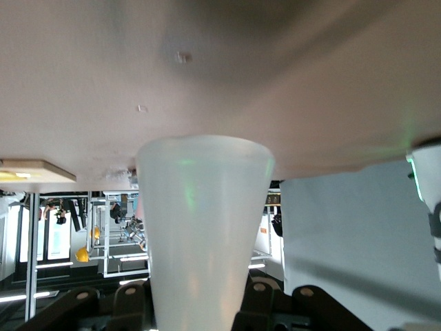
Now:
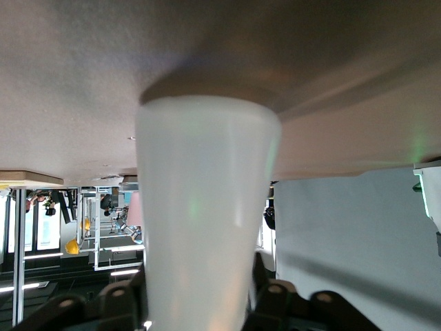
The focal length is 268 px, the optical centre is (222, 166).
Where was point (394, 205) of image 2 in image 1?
[399, 204]
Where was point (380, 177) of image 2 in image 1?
[384, 177]
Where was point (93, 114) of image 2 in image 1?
[108, 73]
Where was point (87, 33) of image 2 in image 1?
out of view
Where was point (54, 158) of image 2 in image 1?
[71, 139]
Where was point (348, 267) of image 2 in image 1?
[355, 269]
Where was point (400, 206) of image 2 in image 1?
[405, 205]
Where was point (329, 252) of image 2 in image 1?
[336, 254]
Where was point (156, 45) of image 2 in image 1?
out of view
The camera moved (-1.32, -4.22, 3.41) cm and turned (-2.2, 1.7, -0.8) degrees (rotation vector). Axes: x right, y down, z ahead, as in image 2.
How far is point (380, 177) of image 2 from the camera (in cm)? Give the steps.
In image 1: (384, 177)
Lens distortion: small
With the camera's turn undone = (384, 177) rotated by (2.2, -1.7, 0.8) degrees = (373, 169)
Shift in y = 169 - 177 = -8 px, too small to triangulate
Depth ≈ 136.5 cm
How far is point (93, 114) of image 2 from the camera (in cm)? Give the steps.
In image 1: (108, 73)
Lens distortion: small
With the camera's turn undone = (108, 73) rotated by (2.2, -1.7, 0.8) degrees = (98, 58)
Shift in y = 58 - 114 = -56 px
Pixels from centre = 58 - 166 = -108 px
Depth = (focal length * move down - pixels from centre * move ahead) / shift = (268 * (-4.22) - (-108) * 3.41) / (-56) = (-1130.96 - (-368.28)) / (-56) = -762.68 / (-56) = 13.6 cm
